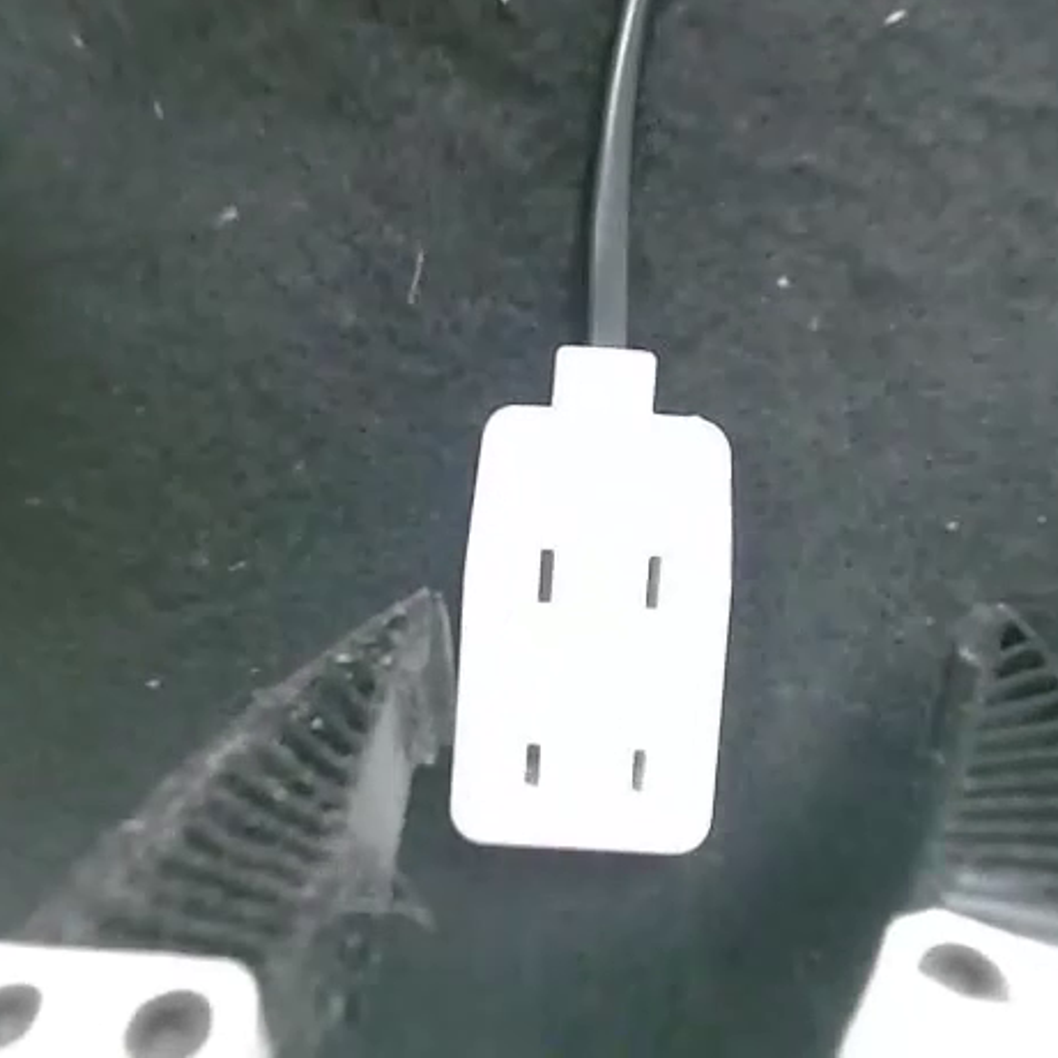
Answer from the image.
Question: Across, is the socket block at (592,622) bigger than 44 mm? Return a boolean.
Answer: false

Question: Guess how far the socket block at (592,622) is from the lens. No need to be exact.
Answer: 124 mm

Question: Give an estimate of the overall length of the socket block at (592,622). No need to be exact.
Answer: 60 mm

